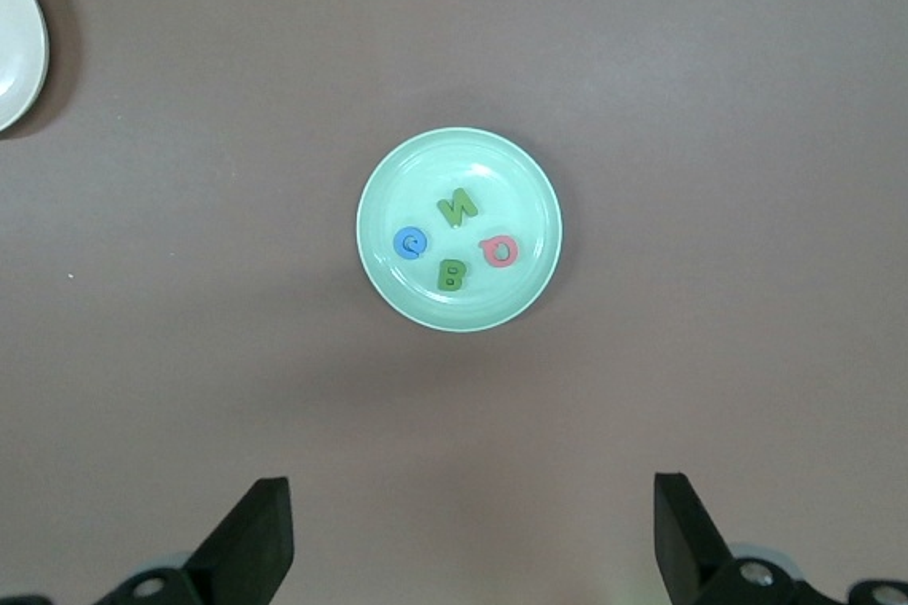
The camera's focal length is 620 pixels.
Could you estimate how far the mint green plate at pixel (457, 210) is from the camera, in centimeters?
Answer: 61.2 centimeters
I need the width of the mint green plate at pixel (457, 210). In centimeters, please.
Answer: 19.7 centimeters
